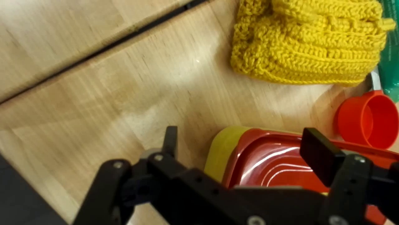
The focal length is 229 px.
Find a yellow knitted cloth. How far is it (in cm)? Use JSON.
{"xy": [311, 47], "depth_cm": 21.4}
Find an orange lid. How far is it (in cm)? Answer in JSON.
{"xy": [274, 159], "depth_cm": 18.4}
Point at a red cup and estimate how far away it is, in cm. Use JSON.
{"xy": [368, 120], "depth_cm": 31.7}
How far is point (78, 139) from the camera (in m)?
0.205
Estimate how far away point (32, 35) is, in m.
0.178
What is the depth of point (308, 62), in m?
0.215
